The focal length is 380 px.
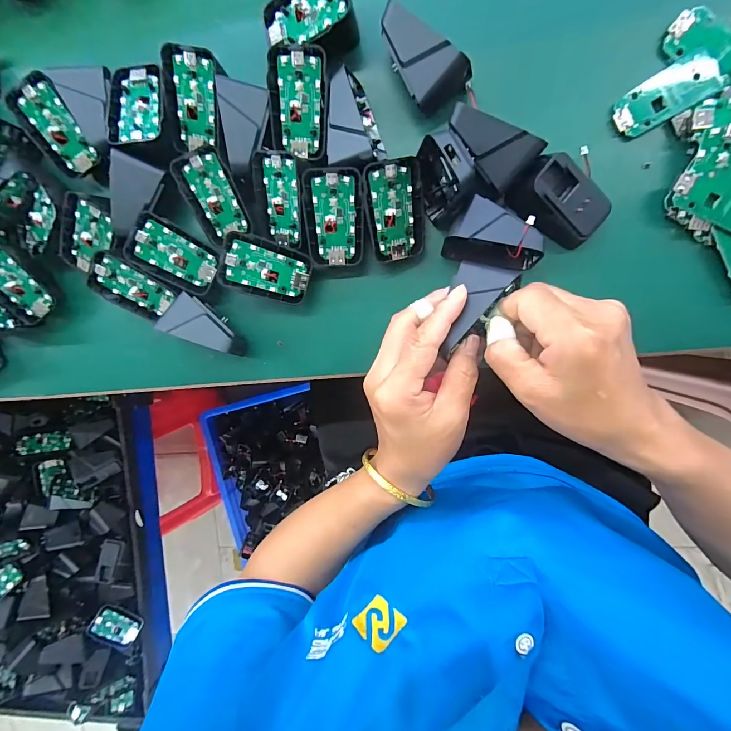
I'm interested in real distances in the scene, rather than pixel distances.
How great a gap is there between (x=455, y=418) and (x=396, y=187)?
0.173m

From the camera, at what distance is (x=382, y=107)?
306mm

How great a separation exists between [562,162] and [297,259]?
0.665 ft

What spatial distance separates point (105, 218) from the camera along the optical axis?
311 mm

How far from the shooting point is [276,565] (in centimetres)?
32.8

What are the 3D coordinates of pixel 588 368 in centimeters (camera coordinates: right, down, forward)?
(11.7, 0.2, 19.9)

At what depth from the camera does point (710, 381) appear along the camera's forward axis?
0.628 meters

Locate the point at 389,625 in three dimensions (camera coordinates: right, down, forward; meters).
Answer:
(0.014, 0.149, 0.218)

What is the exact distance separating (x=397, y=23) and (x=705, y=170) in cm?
23.2

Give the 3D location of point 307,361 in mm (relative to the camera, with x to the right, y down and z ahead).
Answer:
(-52, -4, 345)

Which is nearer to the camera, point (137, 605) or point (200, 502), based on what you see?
point (137, 605)

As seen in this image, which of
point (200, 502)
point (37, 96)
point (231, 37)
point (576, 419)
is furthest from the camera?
point (200, 502)

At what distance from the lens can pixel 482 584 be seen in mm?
232

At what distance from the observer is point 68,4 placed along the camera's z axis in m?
0.340

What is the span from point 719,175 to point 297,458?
87.7cm

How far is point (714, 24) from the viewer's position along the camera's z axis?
0.844 feet

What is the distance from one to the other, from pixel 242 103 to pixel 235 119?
0.014 meters

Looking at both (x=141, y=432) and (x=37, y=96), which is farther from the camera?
(x=141, y=432)

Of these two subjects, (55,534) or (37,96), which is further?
(55,534)

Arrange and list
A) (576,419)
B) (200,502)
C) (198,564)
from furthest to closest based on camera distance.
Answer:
(198,564) > (200,502) > (576,419)

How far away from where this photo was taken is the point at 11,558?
21.89 inches

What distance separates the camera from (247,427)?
98.6cm

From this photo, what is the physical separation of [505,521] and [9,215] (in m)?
0.479
